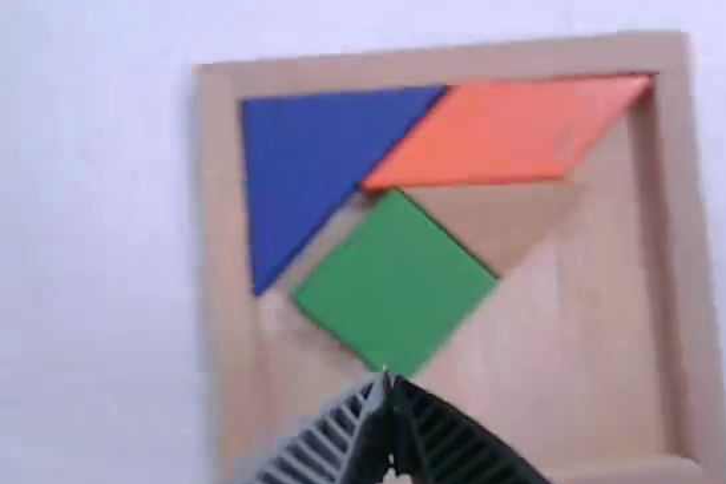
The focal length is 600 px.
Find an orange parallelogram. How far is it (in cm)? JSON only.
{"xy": [512, 130], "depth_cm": 13.9}
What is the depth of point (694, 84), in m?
0.139
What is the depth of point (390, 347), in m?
0.139
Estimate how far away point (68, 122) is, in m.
0.140
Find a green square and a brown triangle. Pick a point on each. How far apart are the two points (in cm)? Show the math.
Green square: at (392, 281), depth ≈ 13.8 cm
Brown triangle: at (499, 213), depth ≈ 13.9 cm
Difference in the image plane ≈ 2.9 cm
Depth difference = 13.9 − 13.8 = 0.1 cm
Total distance = √(difference in the image plane² + depth difference²) = √(2.9² + 0.1²) = 2.9 cm
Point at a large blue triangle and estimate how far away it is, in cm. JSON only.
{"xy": [313, 154], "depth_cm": 13.7}
